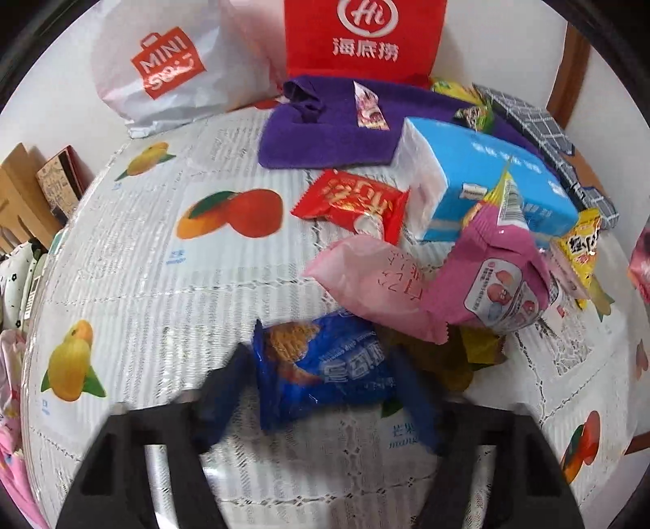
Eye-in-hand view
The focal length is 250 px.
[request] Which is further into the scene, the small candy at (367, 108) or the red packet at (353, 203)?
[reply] the small candy
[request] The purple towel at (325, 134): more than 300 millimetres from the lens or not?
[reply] no
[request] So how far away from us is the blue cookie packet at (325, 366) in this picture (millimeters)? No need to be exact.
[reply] 102 millimetres
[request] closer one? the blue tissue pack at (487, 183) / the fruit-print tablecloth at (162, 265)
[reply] the blue tissue pack
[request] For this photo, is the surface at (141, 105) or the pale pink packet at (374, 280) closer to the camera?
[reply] the pale pink packet at (374, 280)
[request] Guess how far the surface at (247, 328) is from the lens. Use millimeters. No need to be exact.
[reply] 129 millimetres
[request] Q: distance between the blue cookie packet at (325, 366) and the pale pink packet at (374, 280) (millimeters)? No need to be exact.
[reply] 45 millimetres
